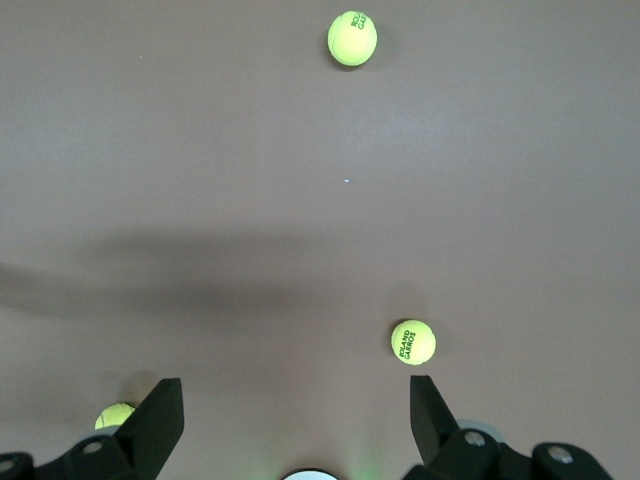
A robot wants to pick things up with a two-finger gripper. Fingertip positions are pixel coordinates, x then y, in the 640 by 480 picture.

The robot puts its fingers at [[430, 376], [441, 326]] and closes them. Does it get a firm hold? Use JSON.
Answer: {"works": false, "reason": "slips"}

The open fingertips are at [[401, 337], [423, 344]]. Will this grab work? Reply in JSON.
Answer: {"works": false, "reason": "too_narrow"}

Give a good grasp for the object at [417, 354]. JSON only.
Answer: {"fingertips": [[387, 349], [436, 328]]}

